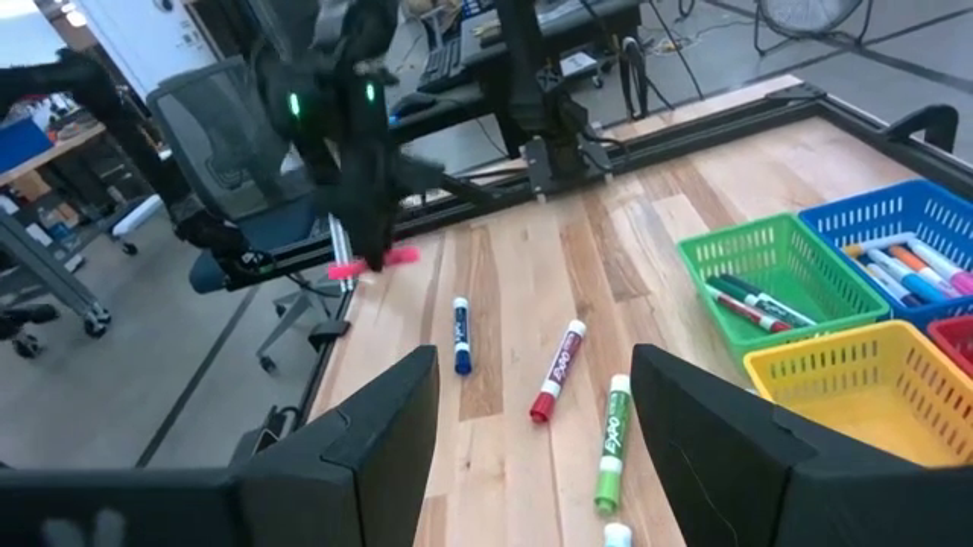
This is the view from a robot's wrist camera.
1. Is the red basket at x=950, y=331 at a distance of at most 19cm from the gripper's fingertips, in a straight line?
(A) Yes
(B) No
(B) No
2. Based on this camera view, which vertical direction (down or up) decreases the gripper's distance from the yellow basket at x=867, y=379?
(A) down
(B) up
(A) down
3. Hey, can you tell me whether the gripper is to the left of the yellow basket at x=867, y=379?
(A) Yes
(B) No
(A) Yes
